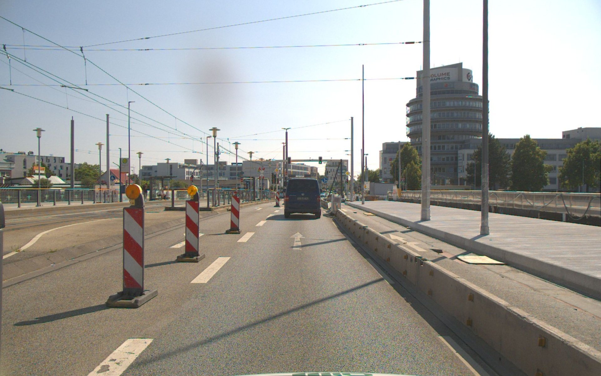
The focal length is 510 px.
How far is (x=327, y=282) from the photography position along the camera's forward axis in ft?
27.0

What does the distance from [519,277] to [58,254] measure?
348 inches

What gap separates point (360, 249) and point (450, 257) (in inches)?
87.4

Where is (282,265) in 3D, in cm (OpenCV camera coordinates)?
(-46, 152, 994)

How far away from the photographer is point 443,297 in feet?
20.6

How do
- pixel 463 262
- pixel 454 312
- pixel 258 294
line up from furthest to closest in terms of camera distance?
pixel 463 262 → pixel 258 294 → pixel 454 312

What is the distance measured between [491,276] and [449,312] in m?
3.21

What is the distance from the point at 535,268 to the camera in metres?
10.1

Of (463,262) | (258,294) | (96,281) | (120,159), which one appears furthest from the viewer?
(120,159)

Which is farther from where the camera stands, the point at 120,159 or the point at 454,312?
the point at 120,159

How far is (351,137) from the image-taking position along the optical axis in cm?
6090

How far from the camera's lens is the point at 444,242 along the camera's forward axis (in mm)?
15368

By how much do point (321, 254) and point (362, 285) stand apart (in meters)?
3.64

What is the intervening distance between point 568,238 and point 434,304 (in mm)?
8441

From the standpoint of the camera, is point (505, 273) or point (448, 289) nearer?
point (448, 289)

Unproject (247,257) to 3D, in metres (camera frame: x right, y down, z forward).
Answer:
(-1.26, 1.50, 11.04)

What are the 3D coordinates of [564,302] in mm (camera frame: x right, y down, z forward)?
(3608, 1552, 7025)

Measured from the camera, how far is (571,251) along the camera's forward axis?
10.9 m

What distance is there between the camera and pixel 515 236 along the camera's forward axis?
46.1 feet

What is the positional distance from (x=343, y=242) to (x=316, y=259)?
3759 mm

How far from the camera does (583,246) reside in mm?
11667

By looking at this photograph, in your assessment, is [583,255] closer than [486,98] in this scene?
Yes

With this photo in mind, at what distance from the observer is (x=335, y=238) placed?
50.3 feet
